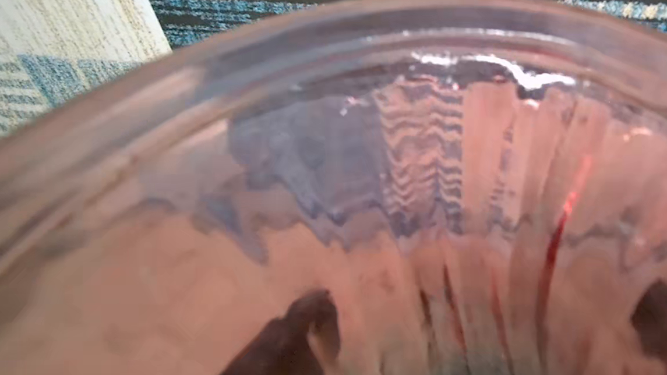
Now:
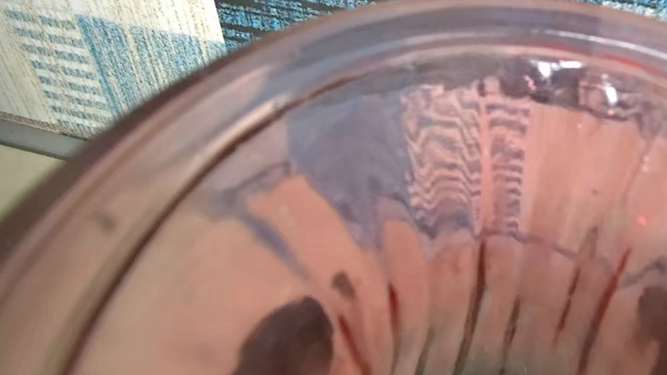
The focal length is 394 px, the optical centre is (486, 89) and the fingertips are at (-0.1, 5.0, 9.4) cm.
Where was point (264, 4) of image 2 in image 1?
[212, 21]
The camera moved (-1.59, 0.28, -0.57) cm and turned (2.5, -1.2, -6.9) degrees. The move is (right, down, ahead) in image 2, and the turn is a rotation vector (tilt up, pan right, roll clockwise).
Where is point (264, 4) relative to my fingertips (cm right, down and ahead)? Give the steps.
In image 1: (212, 21)
Lens distortion: small
Corrected for the turn = (212, 21) rotated by (-2.5, 1.2, 6.9) degrees = (235, 8)
Parallax in x = 235 - 264 = -29 px
Pixels from centre = 235 - 486 = -251 px
Depth = (focal length * move right - pixels from centre * move ahead) / parallax = (394 * (-1.59) - (-251) * (-0.57)) / (-29) = (-626.46 - 143.07) / (-29) = -769.53 / (-29) = 26.5 cm
Right of the camera: about -15.0 cm
Down from the camera: about -5.3 cm
Offset = (right, down, depth) - fingertips = (-15.0, -5.3, 26.5) - (-0.1, 5.0, 9.4) = (-14.9, -10.3, 17.1) cm
If I closed now, would that point be between the fingertips? no
